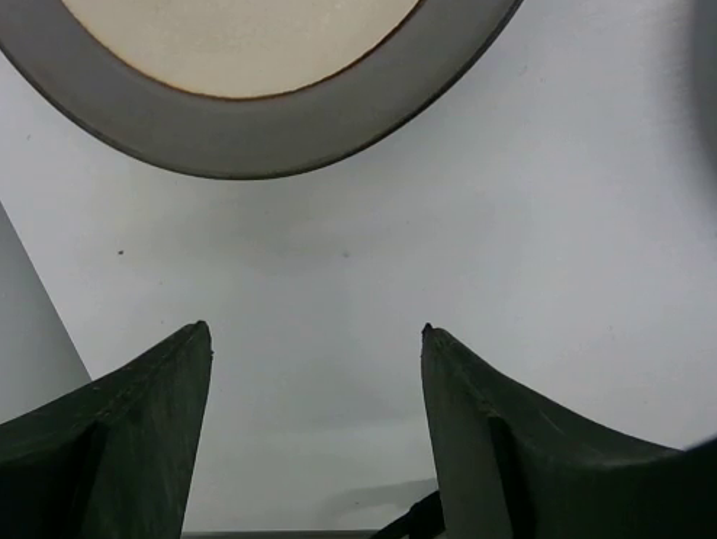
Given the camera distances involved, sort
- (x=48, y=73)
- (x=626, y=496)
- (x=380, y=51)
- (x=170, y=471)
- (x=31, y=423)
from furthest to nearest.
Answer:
1. (x=48, y=73)
2. (x=380, y=51)
3. (x=170, y=471)
4. (x=31, y=423)
5. (x=626, y=496)

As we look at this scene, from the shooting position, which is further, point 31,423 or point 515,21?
point 515,21

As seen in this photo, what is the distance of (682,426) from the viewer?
0.706ft

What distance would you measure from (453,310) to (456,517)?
12.2 cm

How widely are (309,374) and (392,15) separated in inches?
6.04

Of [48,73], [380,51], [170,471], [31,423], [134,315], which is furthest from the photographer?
[134,315]

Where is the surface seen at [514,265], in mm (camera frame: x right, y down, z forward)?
(57, -2, 211)

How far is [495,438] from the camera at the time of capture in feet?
0.27

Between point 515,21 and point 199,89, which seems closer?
point 515,21

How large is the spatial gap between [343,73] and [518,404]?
127 mm

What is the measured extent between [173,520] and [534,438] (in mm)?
80

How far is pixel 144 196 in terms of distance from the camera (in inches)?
9.85

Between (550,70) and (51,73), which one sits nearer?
(550,70)

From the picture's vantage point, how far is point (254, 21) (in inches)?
8.08

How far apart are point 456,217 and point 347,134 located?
5.5cm

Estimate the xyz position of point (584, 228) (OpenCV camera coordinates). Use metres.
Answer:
(0.078, -0.014, 0.199)

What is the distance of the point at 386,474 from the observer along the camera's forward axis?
0.879ft

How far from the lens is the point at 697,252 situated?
0.19 meters

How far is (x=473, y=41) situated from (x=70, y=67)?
0.489ft

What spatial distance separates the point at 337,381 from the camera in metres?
0.26

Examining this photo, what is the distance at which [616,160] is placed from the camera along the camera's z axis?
188 millimetres

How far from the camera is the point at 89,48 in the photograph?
20.8cm

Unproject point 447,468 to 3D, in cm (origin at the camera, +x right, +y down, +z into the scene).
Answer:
(1.8, 4.1, 11.7)
